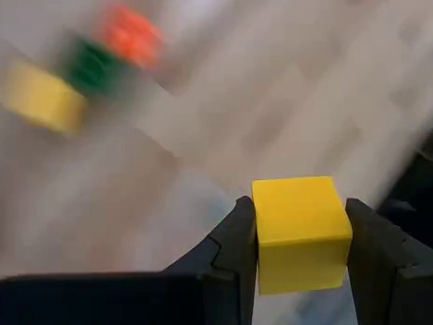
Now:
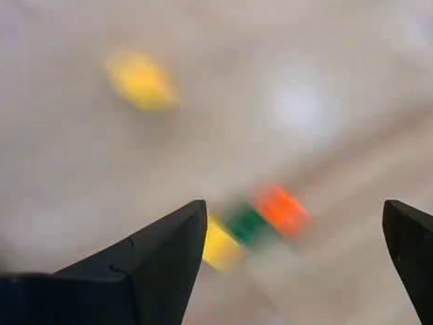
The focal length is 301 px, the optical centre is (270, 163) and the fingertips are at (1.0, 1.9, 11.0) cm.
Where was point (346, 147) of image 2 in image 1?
out of view
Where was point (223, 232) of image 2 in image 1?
[61, 82]
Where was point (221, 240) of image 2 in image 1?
[59, 95]
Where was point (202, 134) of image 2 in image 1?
out of view
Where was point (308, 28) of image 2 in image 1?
out of view
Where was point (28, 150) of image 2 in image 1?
out of view
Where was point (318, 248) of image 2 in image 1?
[191, 79]
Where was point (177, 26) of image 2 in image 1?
out of view
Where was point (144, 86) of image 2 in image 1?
out of view
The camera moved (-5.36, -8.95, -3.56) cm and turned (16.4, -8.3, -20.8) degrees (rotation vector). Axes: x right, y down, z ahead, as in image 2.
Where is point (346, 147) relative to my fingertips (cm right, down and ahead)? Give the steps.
In image 1: out of view, so can't triangulate
Depth ≈ 32.9 cm
Right of the camera = (x − centre x) × depth / focal length = (346 − 270) × 32.9 / 301 = 8.3 cm
Down from the camera = (y − centre y) × depth / focal length = (147 − 163) × 32.9 / 301 = -1.7 cm
From the fingertips = (right, down, depth) − fingertips = (8.3, -1.7, 32.9) − (1.0, 1.9, 11.0) = (7.3, -3.6, 21.9) cm
Would the fingertips close on that exact spot? no
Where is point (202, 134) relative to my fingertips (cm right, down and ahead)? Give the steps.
In image 1: out of view, so can't triangulate
Depth ≈ 27.7 cm
Right of the camera = (x − centre x) × depth / focal length = (202 − 270) × 27.7 / 301 = -6.3 cm
Down from the camera = (y − centre y) × depth / focal length = (134 − 163) × 27.7 / 301 = -2.7 cm
From the fingertips = (right, down, depth) − fingertips = (-6.3, -2.7, 27.7) − (1.0, 1.9, 11.0) = (-7.3, -4.6, 16.7) cm
Would the fingertips close on that exact spot? no
